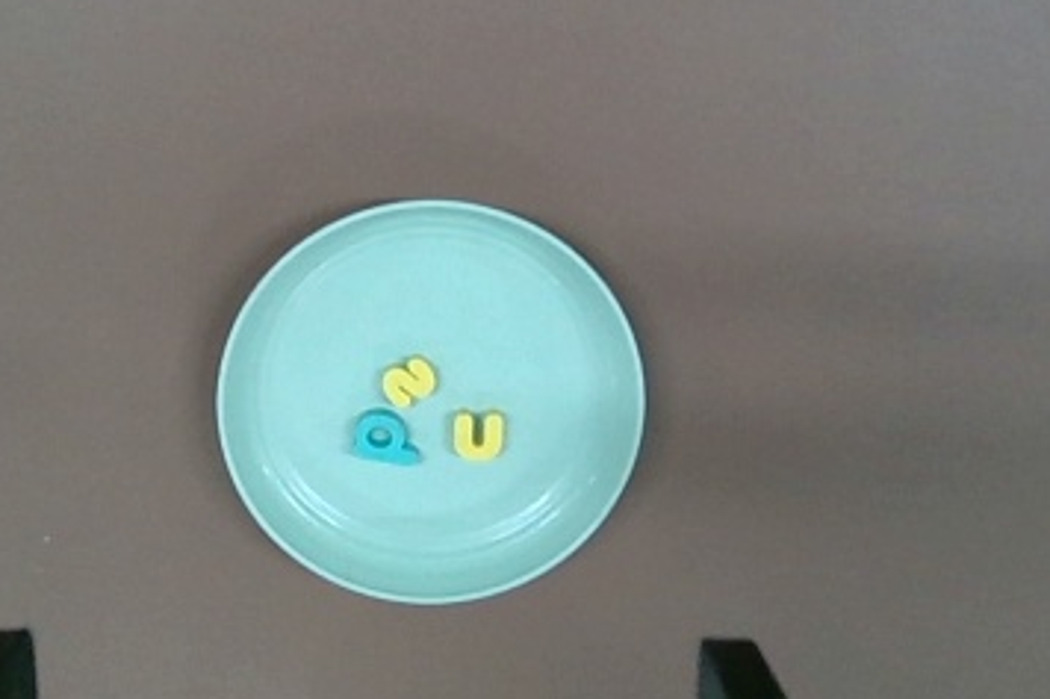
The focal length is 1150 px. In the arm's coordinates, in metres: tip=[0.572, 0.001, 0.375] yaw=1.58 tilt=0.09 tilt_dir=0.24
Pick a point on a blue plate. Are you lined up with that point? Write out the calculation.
Blue plate: pixel (429, 390)
Where the gripper would land: (405, 221)
Error right in the image ≈ 0.010 m
Error up in the image ≈ -0.083 m
Image right, in the arm's axes = (cos(yaw), sin(yaw)) = (cos(1.58), sin(1.58)) = (-0.009, 1.000)
Image up, in the arm's axes = (-sin(yaw), cos(yaw)) = (-1.000, -0.009)
Move = error right × image right + error up × image up = 0.010 × (-0.009, 1.000) + (-0.083) × (-1.000, -0.009) = (0.083, 0.011) m
New position = tip + move = (0.572, 0.001) + (0.083, 0.011) = (0.655, 0.012) m
Distance to move = √(0.083² + 0.011²) = 0.084 m
Lined up (within 0.02 m)? 0.084 ≥ 0.02, so no
